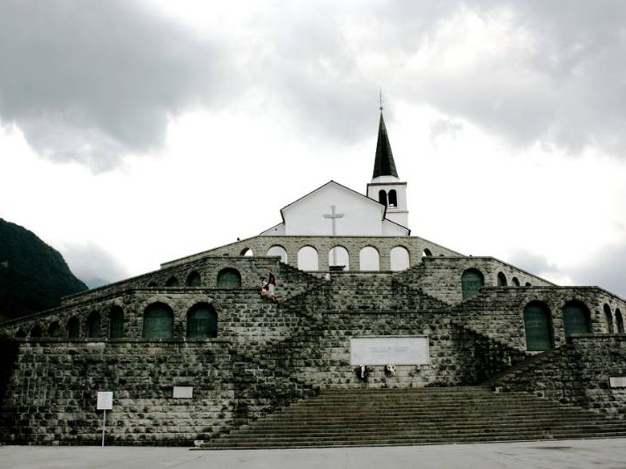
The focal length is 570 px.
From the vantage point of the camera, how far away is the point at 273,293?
26100mm

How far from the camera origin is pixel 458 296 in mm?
30841

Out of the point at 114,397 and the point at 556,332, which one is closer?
the point at 114,397

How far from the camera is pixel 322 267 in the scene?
35.3 meters

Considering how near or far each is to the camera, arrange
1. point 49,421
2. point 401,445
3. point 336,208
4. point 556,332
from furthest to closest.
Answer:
point 336,208 > point 556,332 > point 49,421 > point 401,445

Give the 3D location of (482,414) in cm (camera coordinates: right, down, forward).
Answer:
(545, 579, 1827)

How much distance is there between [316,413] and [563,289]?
14.6 m

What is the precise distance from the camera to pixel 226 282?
30.9 meters

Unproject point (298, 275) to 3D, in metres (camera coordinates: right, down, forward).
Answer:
(-0.73, 2.17, 30.11)

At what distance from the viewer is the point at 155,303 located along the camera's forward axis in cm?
2598

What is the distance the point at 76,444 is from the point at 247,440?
6146mm

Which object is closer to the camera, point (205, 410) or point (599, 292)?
point (205, 410)

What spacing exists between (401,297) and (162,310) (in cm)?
1140

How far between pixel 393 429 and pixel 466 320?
9.58 meters

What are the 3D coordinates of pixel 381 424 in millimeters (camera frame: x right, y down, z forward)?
(2127, 5891, 17732)

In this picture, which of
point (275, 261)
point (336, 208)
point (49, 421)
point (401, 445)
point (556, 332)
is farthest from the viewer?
point (336, 208)

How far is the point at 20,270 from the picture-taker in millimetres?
70736

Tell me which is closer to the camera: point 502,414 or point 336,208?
point 502,414

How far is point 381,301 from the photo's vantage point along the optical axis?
28.4 meters

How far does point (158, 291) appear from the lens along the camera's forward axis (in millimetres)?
26091

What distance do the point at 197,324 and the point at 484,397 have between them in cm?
1276

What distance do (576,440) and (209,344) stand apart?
12.1 meters

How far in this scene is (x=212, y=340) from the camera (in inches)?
787
